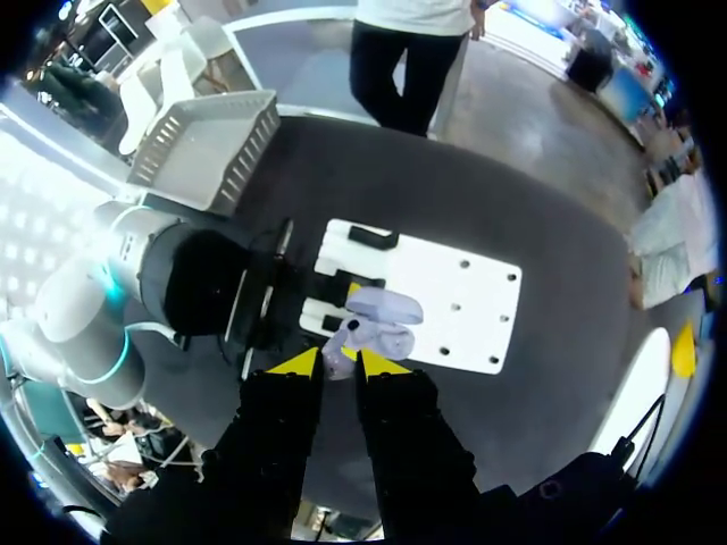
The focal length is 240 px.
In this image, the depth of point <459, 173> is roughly 13 inches.
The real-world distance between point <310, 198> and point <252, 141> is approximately 6 inches.
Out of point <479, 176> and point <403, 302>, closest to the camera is point <403, 302>.
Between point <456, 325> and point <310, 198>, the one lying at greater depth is point <310, 198>.
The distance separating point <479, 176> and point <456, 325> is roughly 9 inches.
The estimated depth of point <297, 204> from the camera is 14 inches.
